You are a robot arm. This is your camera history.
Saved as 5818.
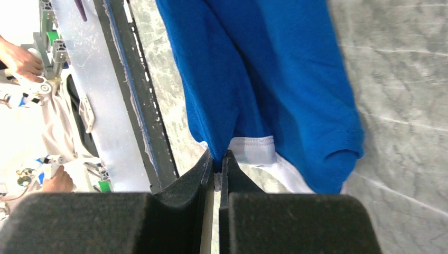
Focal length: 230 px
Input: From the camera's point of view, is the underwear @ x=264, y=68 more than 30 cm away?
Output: Nope
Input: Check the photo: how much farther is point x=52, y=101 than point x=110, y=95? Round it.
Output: 48 cm
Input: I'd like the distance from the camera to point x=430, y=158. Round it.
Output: 11 cm
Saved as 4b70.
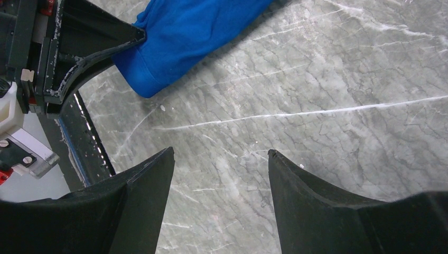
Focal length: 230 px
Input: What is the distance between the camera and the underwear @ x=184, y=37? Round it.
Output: 22 cm
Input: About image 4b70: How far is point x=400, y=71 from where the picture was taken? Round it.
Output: 17 cm
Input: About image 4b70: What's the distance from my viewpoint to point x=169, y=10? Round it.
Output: 22 cm
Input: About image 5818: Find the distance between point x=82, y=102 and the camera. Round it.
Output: 66 cm
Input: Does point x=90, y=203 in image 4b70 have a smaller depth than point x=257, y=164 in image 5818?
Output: Yep
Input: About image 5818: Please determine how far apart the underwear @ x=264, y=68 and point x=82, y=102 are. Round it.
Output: 68 cm
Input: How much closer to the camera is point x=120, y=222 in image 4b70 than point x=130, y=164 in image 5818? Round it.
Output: 42 cm
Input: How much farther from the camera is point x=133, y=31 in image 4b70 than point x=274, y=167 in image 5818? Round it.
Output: 6 cm
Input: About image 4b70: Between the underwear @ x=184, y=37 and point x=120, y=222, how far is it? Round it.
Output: 19 cm
